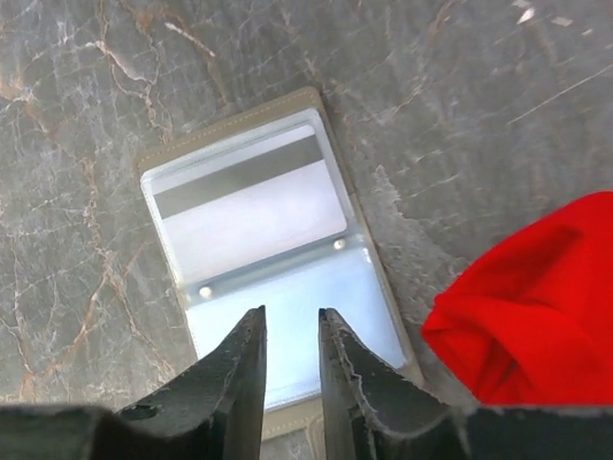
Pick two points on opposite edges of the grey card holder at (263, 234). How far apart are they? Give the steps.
Real size ≈ 10.1 cm
Edge pixels: (179, 303), (368, 234)
Size in the image = √((368 − 179)² + (303 − 234)²) = 201 px
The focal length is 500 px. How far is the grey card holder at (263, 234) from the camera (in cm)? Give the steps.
Distance from the camera = focal length × real size ÷ size in the image = 500 × 10.1 ÷ 201 = 25.1 cm
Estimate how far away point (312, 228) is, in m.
0.242
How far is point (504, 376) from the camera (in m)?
0.239
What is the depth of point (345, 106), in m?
0.255
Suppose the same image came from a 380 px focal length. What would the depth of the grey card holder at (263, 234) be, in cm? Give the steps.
Distance from the camera = focal length × real size ÷ size in the image = 380 × 10.1 ÷ 201 = 19.1 cm
